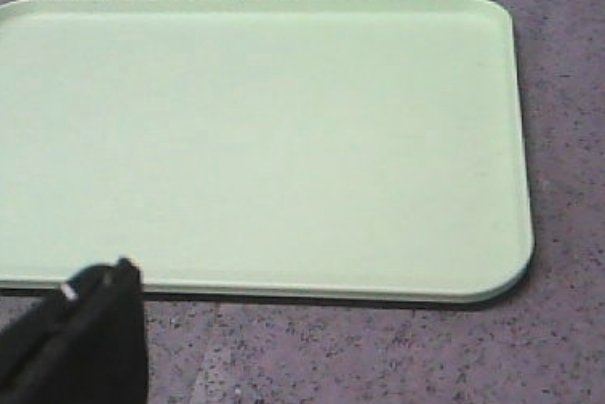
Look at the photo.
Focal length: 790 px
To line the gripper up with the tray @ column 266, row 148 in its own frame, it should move 0.062m to the left and 0.108m down.
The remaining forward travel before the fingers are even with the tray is 0.301m.
